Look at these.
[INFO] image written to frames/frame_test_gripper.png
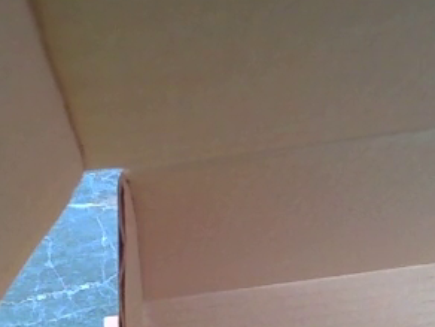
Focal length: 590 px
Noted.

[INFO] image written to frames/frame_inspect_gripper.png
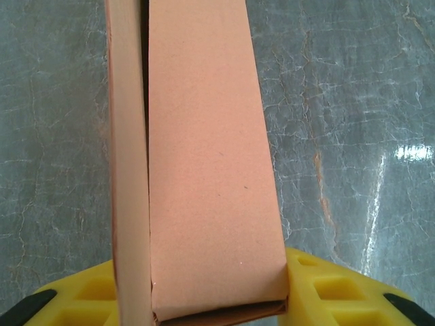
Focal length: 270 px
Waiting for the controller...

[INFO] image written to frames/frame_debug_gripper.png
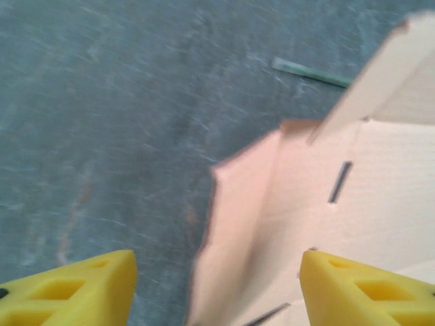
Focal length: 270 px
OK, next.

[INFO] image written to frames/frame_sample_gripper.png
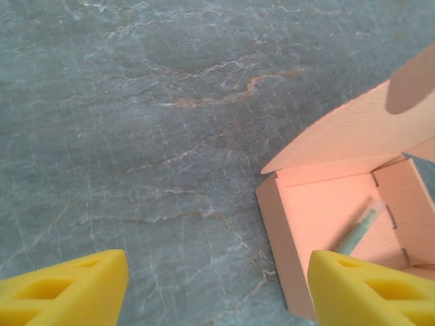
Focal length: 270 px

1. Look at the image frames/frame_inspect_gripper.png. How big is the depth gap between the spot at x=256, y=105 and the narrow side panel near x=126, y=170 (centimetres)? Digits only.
2.5
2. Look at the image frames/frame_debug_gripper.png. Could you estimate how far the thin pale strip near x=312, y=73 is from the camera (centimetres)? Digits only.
33.0
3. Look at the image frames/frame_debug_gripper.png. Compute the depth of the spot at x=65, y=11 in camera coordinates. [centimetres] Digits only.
30.5
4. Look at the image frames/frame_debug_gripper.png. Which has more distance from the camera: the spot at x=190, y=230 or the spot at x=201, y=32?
spot at x=201, y=32
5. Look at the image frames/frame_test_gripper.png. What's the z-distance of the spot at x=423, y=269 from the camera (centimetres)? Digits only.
15.3
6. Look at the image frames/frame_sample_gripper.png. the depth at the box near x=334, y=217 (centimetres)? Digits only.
25.4
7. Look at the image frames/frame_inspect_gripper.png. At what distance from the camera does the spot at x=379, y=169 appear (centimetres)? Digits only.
19.7
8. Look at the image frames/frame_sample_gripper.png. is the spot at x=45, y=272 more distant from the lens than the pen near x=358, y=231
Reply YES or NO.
NO
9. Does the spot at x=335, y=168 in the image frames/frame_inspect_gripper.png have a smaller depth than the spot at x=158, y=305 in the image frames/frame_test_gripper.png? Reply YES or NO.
NO
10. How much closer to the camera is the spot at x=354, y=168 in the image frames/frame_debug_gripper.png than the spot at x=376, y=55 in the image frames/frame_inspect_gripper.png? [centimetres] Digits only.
11.4
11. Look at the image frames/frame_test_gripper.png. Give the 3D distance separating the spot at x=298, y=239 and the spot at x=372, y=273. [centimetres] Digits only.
3.7
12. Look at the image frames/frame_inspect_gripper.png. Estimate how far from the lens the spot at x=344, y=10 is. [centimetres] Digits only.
23.6
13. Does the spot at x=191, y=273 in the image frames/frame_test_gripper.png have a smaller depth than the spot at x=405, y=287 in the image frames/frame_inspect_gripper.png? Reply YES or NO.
YES
